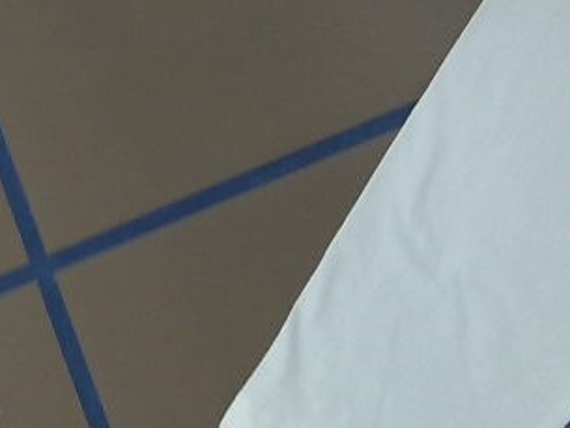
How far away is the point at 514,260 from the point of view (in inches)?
17.47

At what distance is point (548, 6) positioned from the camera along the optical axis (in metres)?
0.470

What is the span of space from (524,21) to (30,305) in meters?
0.291

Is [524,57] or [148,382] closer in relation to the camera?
[148,382]

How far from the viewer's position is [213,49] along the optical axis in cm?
46.1

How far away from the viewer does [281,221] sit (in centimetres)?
44.5

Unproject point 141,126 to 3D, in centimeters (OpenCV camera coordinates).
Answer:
(-7.5, -4.6, 45.2)

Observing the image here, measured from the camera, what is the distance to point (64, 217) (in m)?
0.441

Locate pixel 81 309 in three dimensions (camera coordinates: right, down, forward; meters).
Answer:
(-0.103, 0.048, 0.433)

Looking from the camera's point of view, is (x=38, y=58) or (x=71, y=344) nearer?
(x=71, y=344)

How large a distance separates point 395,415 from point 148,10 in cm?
24.5

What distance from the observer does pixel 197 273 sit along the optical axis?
0.438 m

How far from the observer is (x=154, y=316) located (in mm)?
434

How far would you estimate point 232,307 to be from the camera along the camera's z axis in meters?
0.436

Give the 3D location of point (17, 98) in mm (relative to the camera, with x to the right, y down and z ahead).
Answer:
(-142, -62, 453)

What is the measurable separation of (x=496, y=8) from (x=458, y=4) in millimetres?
19

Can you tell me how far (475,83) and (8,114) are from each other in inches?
9.55

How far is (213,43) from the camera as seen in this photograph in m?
0.462

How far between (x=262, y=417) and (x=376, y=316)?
0.075m
